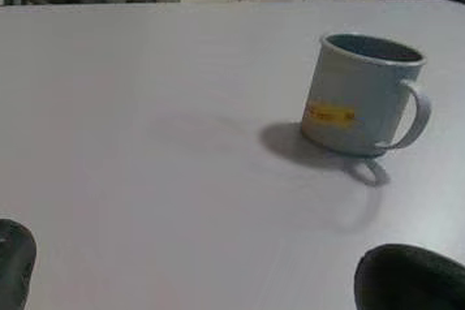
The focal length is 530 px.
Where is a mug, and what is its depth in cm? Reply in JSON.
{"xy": [362, 95], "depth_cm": 40.4}
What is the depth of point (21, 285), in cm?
9.7
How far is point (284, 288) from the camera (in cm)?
28.6
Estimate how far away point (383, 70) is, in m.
0.39
